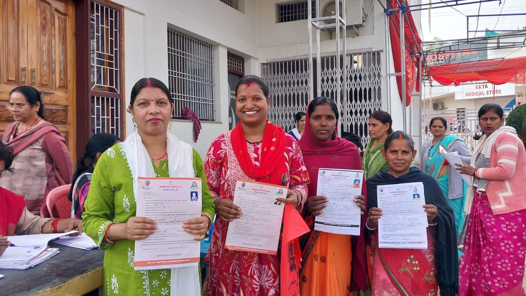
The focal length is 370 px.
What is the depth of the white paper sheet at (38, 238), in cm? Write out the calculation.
Edges: (7, 238), (78, 232)
Actual size ≈ 36.0 cm
Size in pixels = √((78 - 7)² + (238 - 232)²) = 71 px
Distance from the camera = focal length · actual size / size in pixels = 370 · 36.0 / 71 = 187.6 cm
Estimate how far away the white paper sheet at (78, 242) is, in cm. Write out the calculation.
Edges: (58, 239), (97, 247)
Actual size ≈ 21.4 cm
Size in pixels = √((97 - 58)² + (247 - 239)²) = 40 px
Distance from the camera = focal length · actual size / size in pixels = 370 · 21.4 / 40 = 197.9 cm
